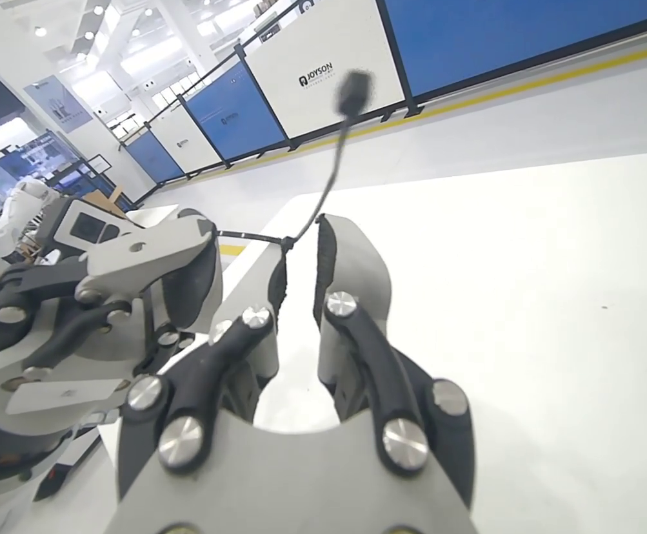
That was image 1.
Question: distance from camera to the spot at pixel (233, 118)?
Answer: 3.15 m

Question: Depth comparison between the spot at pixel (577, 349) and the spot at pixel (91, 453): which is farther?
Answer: the spot at pixel (91, 453)

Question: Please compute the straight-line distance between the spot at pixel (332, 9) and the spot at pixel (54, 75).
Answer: 4.54 m

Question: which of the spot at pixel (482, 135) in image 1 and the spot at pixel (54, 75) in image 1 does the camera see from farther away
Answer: the spot at pixel (54, 75) in image 1

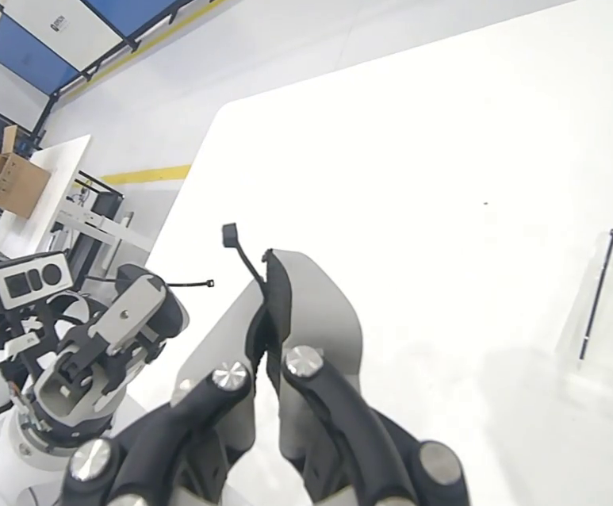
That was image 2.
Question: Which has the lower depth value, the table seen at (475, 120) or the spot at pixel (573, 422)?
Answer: the spot at pixel (573, 422)

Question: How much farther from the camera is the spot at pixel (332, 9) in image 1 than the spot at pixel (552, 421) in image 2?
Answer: 1.72 m

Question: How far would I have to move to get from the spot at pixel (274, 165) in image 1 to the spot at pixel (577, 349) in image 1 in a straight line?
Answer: 2.96 m

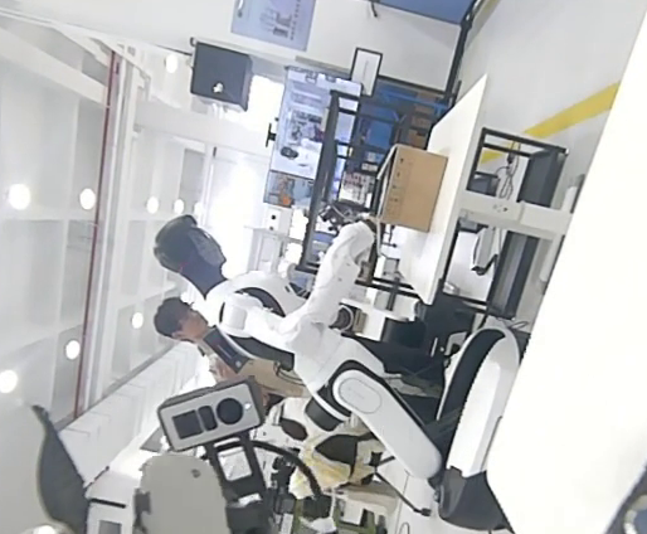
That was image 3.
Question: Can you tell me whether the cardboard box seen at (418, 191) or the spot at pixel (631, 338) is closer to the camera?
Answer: the spot at pixel (631, 338)

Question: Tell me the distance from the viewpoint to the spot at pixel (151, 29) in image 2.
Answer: 3.29 m

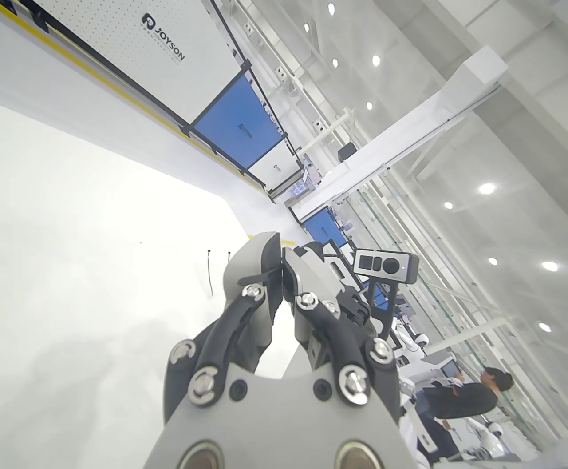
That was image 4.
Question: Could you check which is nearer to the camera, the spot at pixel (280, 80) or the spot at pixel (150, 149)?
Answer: the spot at pixel (150, 149)

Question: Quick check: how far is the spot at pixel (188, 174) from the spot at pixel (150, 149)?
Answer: 0.33 m

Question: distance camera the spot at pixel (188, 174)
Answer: 1.72 m

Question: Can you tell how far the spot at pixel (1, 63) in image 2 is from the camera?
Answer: 4.13 m

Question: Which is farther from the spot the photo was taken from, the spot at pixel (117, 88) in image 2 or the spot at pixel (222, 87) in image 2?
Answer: the spot at pixel (117, 88) in image 2

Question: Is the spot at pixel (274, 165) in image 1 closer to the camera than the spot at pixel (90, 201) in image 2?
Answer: nope

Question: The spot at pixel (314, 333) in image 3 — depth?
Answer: 1.90 m

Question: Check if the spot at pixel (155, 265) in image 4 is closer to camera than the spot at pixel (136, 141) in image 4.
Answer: yep

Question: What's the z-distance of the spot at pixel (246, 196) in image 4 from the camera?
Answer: 2.69 m

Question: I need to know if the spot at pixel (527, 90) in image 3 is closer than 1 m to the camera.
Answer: nope

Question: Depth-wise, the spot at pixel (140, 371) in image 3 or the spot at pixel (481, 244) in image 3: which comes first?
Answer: the spot at pixel (481, 244) in image 3

